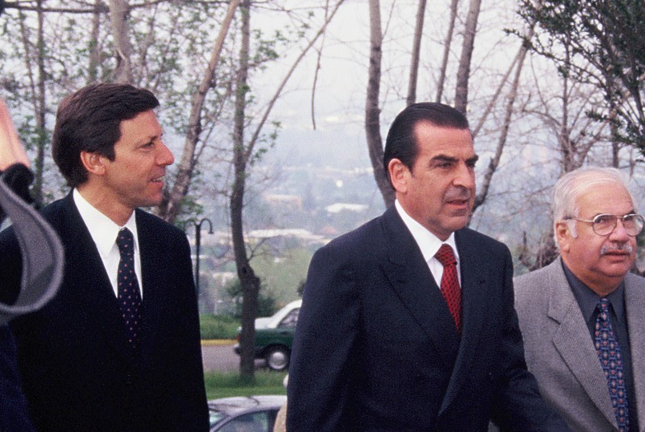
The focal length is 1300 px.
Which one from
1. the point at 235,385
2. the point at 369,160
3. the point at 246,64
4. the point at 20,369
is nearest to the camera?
the point at 20,369

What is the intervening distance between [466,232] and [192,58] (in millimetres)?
21840

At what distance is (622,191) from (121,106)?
1662 millimetres

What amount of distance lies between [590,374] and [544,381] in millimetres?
168

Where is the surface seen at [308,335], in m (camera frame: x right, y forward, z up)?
(-0.04, 3.87, -0.35)

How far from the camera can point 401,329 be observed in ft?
12.7

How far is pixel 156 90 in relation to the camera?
2293 cm

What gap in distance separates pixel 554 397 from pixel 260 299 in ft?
138

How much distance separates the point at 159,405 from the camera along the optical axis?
393 centimetres

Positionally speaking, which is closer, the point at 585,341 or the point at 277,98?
the point at 585,341

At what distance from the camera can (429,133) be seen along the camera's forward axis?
403cm

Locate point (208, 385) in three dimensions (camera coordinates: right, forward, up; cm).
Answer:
(-246, 2882, -368)

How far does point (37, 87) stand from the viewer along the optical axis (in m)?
25.5

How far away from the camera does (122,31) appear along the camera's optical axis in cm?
1281

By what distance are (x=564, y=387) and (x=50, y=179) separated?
101 feet

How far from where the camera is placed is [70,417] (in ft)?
12.1

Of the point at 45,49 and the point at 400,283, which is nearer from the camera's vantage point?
the point at 400,283

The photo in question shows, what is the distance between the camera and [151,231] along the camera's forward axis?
4.01m

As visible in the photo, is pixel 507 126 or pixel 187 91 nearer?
pixel 507 126

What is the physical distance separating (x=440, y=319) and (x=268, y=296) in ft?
141

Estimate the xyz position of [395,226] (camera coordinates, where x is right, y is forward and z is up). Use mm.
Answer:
(226, 4025, -32)

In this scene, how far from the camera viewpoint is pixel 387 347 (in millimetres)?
3865

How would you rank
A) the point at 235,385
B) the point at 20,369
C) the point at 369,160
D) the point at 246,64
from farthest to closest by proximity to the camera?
the point at 235,385 > the point at 246,64 > the point at 369,160 > the point at 20,369
